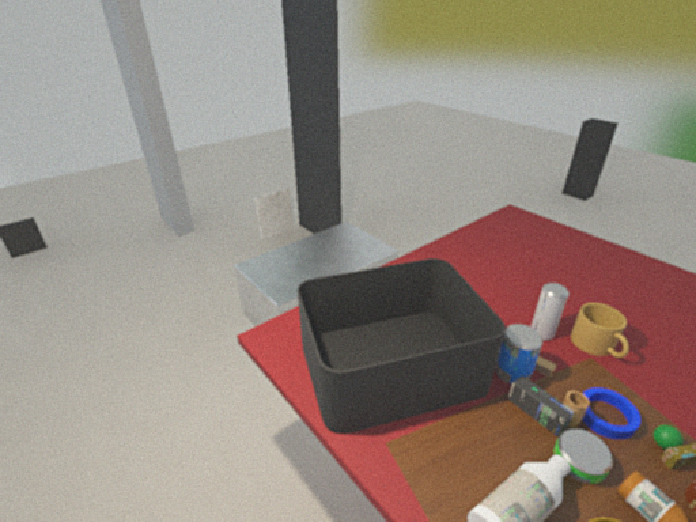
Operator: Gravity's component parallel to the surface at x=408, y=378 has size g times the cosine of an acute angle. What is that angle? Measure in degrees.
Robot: 0
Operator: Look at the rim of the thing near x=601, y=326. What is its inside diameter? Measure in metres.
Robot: 0.08
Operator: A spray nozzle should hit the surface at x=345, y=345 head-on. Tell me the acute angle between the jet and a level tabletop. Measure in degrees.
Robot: 90
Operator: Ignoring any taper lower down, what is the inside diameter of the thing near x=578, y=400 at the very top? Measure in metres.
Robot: 0.03
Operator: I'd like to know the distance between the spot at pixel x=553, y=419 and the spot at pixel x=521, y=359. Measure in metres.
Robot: 0.12
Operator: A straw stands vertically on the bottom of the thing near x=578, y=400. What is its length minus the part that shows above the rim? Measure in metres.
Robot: 0.05
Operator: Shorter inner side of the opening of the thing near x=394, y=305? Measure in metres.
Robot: 0.27
